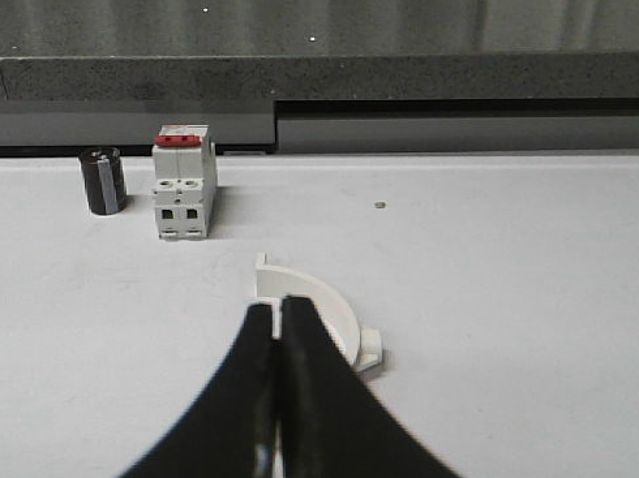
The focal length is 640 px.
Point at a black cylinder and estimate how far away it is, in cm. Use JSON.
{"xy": [102, 169], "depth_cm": 47.9}
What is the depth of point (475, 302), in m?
0.397
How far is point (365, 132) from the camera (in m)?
0.575
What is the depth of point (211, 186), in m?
0.494
